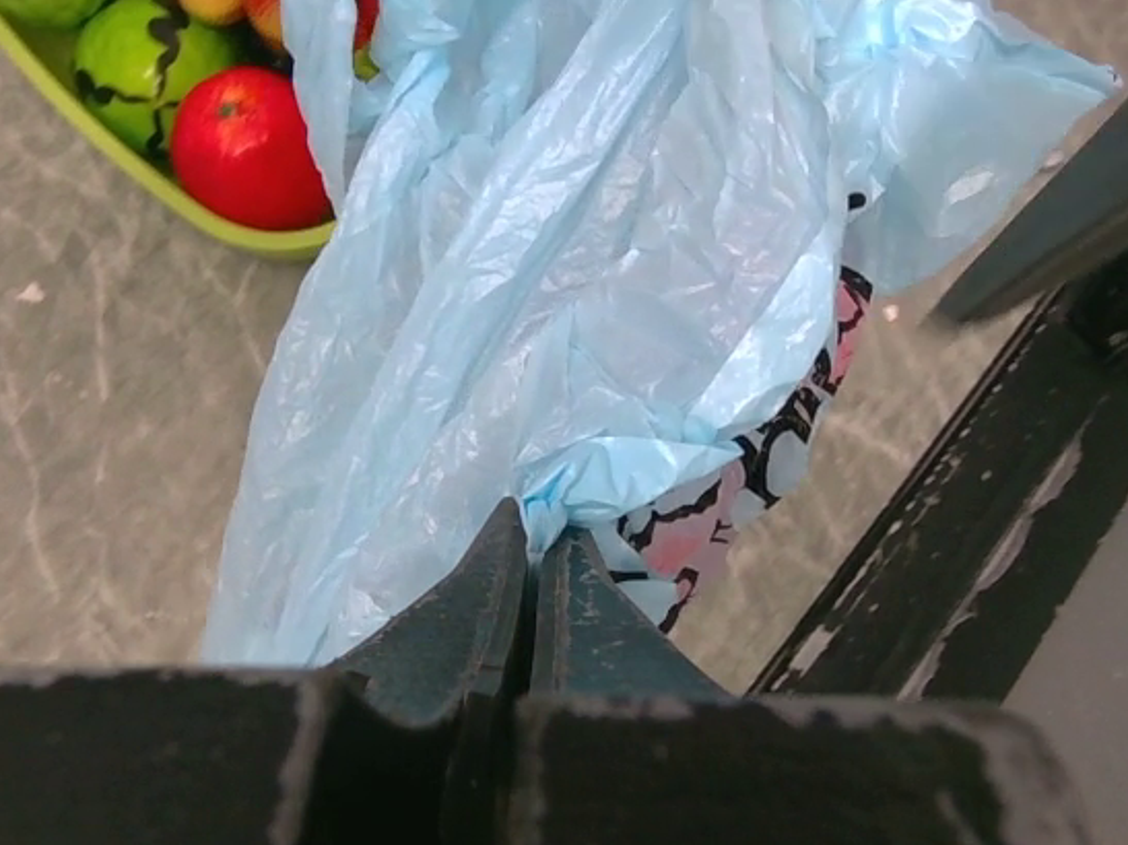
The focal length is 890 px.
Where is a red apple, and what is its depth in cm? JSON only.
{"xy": [242, 155], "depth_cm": 40.3}
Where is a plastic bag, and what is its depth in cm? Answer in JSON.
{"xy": [638, 104], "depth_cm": 16.6}
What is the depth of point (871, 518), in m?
0.542
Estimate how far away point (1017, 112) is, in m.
0.190
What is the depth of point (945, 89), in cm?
18.8
